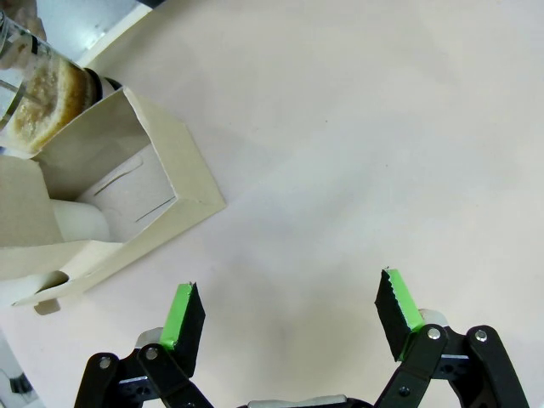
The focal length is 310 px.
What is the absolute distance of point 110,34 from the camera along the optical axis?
1.31 meters

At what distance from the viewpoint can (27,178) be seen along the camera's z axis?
0.498 feet

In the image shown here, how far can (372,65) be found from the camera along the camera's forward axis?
237 mm

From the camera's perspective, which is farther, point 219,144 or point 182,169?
point 219,144

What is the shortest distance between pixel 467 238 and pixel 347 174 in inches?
4.60

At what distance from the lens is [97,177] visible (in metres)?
0.26

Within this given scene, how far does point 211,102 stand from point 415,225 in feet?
0.65

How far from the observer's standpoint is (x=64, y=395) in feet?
0.86

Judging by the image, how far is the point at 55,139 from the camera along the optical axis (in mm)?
169

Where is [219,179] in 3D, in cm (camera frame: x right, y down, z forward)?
(-4.3, -2.4, 24.9)

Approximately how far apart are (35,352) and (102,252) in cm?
26.5

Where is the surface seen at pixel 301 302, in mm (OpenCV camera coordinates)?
(23, 74, 235)

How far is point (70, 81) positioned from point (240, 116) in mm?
145

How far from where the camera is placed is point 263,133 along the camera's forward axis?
246 mm

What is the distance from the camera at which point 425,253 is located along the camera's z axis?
0.22 meters

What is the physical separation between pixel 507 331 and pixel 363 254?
16.7cm

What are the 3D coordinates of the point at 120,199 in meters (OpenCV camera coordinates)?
(-0.139, -0.008, 0.260)

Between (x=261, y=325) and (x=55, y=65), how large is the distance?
0.863 ft

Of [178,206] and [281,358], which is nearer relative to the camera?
[178,206]

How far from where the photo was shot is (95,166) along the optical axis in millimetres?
236

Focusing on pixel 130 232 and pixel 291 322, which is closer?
pixel 291 322
